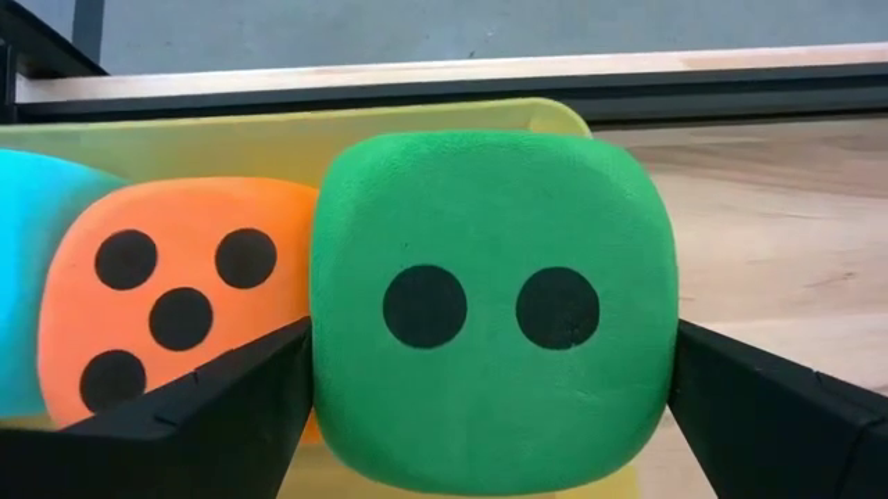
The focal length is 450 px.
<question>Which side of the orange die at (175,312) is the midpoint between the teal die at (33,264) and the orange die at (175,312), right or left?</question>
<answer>Left</answer>
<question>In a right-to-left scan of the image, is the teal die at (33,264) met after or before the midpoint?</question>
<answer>After</answer>
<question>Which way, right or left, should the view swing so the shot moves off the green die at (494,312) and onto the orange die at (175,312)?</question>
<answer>Left</answer>
